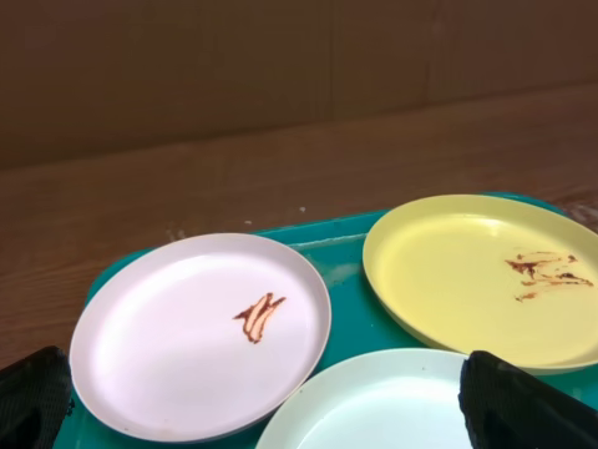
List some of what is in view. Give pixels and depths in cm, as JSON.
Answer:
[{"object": "yellow-green plate", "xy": [505, 280], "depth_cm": 32.9}, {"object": "back white plate", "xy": [198, 336], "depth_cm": 29.5}]

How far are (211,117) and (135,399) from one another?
1.436 ft

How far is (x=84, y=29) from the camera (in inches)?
19.67

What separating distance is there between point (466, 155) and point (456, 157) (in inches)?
0.57

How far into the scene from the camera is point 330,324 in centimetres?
28.2

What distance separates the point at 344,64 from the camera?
58.0 cm

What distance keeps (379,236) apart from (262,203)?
0.148 metres

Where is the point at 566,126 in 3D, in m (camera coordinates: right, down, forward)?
(0.346, -0.127, 0.553)

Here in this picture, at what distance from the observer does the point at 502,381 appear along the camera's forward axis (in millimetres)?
83

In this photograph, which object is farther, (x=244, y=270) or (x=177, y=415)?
(x=244, y=270)

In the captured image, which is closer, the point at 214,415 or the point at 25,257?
the point at 214,415

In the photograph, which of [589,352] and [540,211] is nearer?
[589,352]

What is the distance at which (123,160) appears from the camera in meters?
0.566

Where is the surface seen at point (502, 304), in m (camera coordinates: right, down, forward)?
(0.149, 0.059, 0.310)

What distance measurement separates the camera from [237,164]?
0.530 meters

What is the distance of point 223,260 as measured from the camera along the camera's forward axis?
0.355m

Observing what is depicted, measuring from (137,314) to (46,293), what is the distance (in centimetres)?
10.8

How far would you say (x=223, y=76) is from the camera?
563 mm
